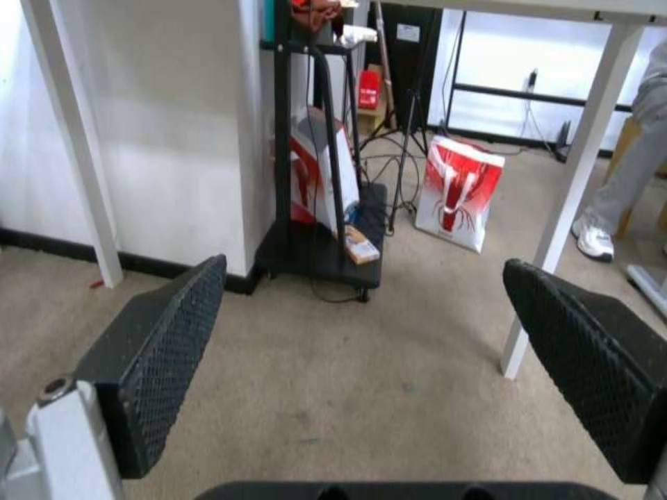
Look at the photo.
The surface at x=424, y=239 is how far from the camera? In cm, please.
145.1 cm
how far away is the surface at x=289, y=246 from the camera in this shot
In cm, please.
114.9 cm
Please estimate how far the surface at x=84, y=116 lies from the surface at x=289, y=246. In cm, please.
64.7 cm
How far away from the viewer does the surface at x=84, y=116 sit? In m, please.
0.940 m
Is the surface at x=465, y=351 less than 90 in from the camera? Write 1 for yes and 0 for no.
1
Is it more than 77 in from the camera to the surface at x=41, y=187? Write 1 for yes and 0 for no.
0
